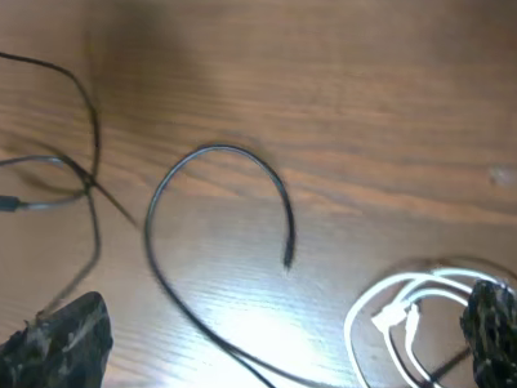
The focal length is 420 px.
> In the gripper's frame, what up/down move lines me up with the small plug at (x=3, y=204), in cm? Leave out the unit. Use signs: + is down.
13.2
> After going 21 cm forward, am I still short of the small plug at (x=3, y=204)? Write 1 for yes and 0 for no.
1
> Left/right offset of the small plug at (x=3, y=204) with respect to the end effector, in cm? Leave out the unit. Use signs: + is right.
-28.5
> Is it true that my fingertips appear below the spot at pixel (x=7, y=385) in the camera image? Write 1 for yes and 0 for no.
0
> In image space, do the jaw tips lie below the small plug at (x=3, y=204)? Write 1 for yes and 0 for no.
1
